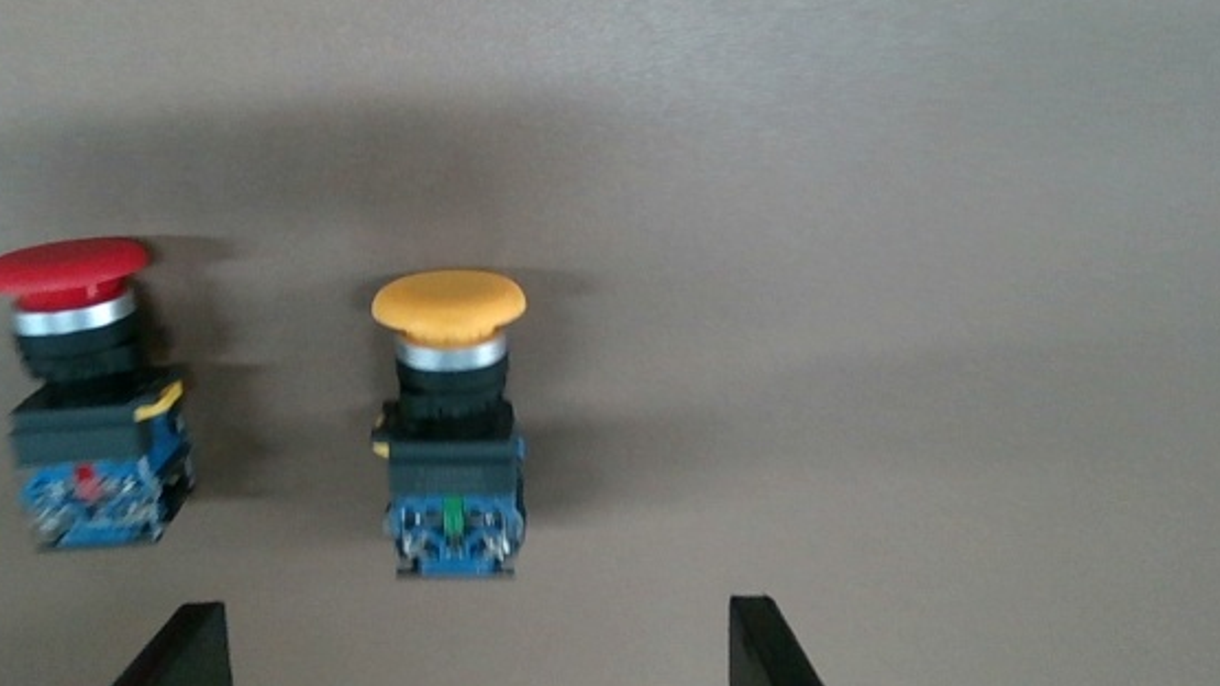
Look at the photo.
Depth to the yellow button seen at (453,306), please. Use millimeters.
It's roughly 216 mm from the lens.
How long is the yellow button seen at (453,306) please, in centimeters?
My estimate is 3.9 cm.
